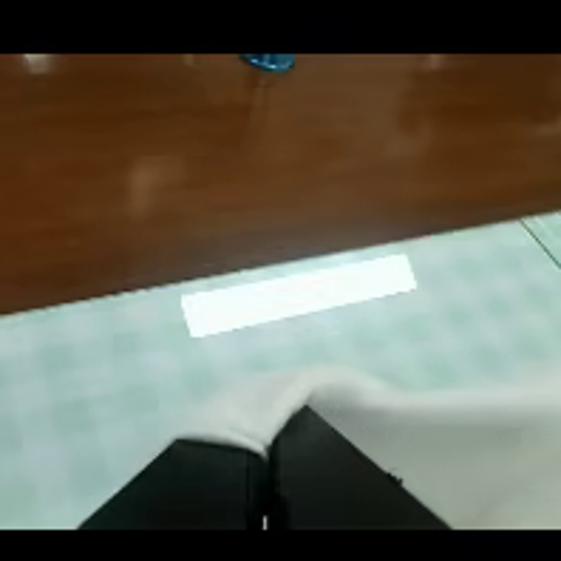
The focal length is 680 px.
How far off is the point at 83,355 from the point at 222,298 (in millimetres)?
195

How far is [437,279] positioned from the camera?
40.18 inches

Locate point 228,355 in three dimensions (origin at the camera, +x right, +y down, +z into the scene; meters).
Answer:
(-0.065, 0.093, 0.838)

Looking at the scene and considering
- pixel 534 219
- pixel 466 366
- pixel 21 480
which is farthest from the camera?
pixel 534 219

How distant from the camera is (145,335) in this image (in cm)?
82.8

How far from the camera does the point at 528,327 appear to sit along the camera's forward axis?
99.2 cm

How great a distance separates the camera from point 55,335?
0.800 metres

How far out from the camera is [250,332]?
87.0cm

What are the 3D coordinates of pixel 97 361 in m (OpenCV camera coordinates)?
(-0.213, 0.094, 0.790)

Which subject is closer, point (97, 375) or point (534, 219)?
point (97, 375)

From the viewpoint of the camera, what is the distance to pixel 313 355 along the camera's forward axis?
870 millimetres

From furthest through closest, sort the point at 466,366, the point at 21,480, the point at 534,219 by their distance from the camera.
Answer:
the point at 534,219 > the point at 466,366 > the point at 21,480

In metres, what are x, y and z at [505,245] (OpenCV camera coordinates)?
(0.366, -0.058, 1.114)

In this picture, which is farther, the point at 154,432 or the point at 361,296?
the point at 361,296

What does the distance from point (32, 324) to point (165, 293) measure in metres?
0.168

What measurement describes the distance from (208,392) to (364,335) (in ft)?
0.770

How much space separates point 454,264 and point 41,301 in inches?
23.87

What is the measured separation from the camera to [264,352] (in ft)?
2.803

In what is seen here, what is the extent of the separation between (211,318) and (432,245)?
397 mm

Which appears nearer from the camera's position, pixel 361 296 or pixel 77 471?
pixel 77 471

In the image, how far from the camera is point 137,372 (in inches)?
31.23

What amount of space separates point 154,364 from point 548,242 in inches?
27.70

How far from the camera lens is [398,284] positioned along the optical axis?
0.993 meters
